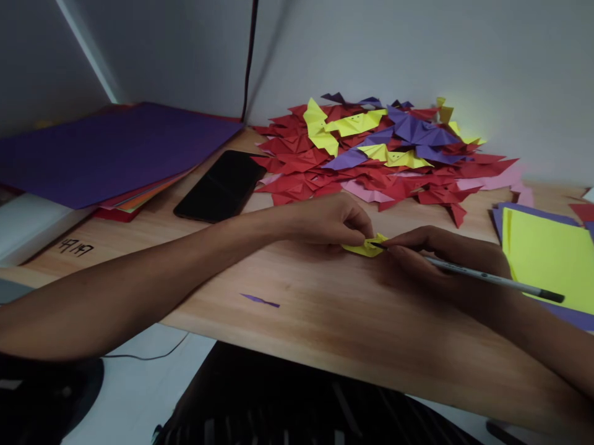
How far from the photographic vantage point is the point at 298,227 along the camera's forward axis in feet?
0.534

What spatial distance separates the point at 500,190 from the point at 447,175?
99mm

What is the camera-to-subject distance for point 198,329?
0.183m

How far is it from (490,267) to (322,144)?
0.829 ft

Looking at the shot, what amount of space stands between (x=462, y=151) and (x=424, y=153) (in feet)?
0.231

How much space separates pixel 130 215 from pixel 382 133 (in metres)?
0.348

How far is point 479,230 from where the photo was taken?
25.2 centimetres

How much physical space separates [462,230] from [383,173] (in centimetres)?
14.5

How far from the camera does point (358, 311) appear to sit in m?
0.193

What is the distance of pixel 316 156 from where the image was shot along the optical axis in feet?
0.935

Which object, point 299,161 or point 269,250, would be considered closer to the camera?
point 269,250

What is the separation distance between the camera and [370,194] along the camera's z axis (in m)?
0.274

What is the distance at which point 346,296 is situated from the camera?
20.2 centimetres

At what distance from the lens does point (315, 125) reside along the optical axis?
0.270 meters

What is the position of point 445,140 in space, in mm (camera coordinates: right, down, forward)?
(193, -142, 249)

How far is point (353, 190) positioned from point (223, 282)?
0.227 metres

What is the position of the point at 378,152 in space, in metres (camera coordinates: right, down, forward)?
(0.112, -0.127, 0.266)

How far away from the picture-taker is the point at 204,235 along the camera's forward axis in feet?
0.516

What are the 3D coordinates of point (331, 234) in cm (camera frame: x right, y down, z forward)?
(3.0, 1.5, 17.3)

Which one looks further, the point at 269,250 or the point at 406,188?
the point at 406,188
